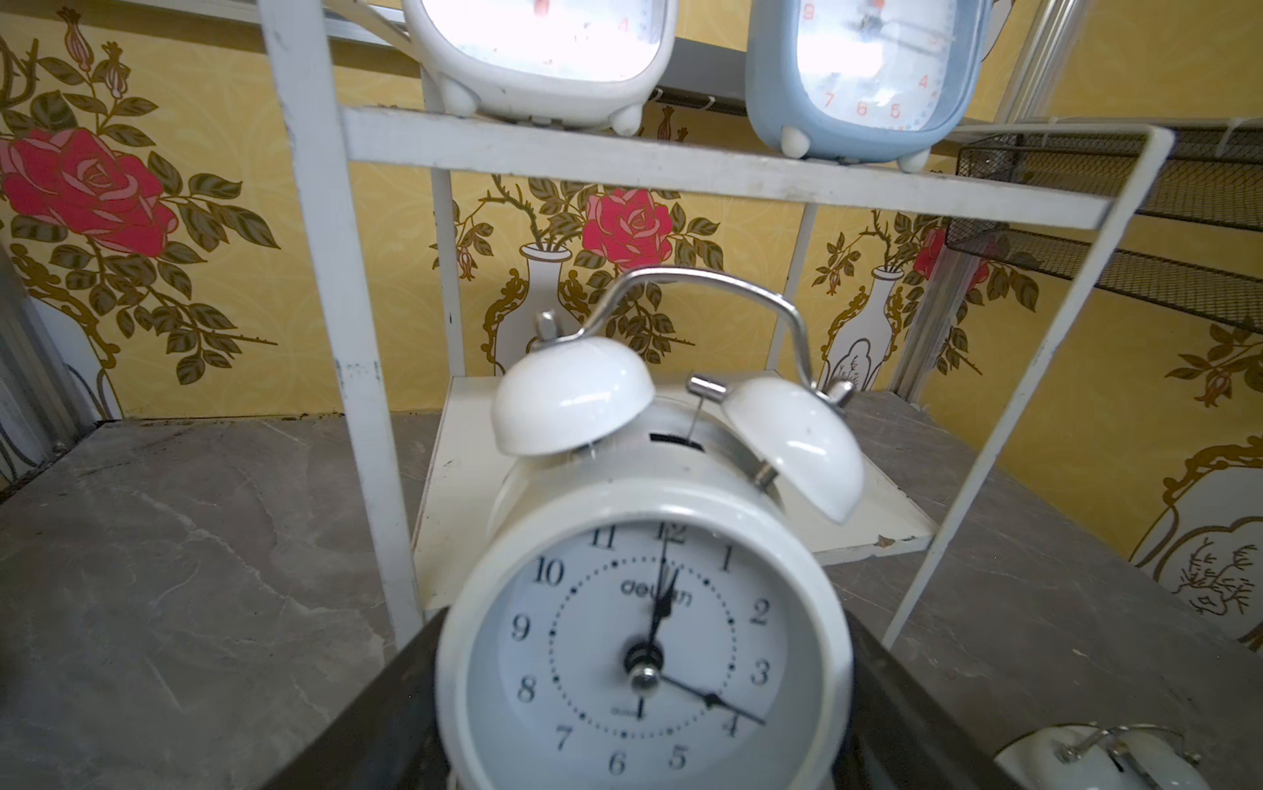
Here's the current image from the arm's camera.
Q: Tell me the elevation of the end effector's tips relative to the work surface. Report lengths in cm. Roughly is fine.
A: I'd estimate 25 cm.
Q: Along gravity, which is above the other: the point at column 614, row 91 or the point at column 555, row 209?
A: The point at column 614, row 91 is higher.
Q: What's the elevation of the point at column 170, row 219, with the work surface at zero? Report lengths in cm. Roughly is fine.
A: It's 21 cm up.
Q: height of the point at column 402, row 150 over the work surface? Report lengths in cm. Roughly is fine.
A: Its height is 33 cm.
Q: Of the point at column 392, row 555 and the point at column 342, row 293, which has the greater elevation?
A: The point at column 342, row 293 is higher.
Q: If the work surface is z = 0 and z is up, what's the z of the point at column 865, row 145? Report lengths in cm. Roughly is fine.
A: Its height is 34 cm.
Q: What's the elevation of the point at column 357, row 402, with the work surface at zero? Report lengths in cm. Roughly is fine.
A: Its height is 26 cm.
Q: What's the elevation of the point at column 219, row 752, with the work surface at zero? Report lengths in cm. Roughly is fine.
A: It's 0 cm up.
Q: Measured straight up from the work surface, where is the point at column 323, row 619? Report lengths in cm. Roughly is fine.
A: Its height is 0 cm.
